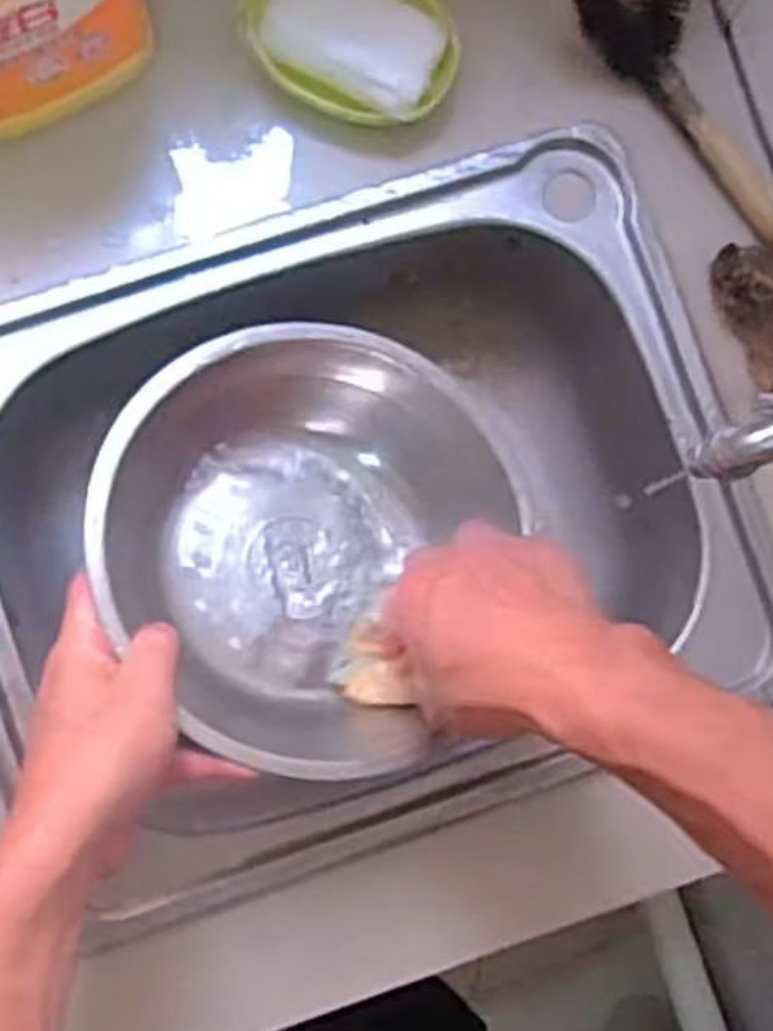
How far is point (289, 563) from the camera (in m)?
0.548
